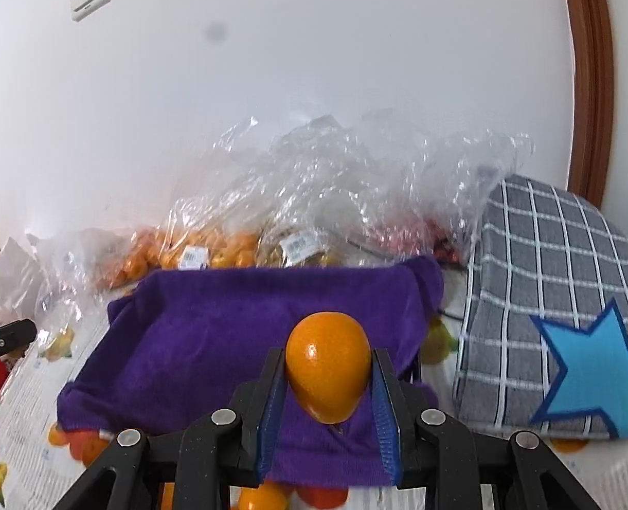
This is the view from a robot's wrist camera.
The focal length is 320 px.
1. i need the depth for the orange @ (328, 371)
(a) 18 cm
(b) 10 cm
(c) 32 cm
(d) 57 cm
(b) 10 cm
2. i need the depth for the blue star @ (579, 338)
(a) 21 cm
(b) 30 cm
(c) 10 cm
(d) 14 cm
(a) 21 cm
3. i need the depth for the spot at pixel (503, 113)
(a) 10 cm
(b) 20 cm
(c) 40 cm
(c) 40 cm
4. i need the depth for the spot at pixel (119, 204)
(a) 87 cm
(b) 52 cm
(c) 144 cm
(b) 52 cm
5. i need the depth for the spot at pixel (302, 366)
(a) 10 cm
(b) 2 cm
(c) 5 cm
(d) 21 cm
(a) 10 cm
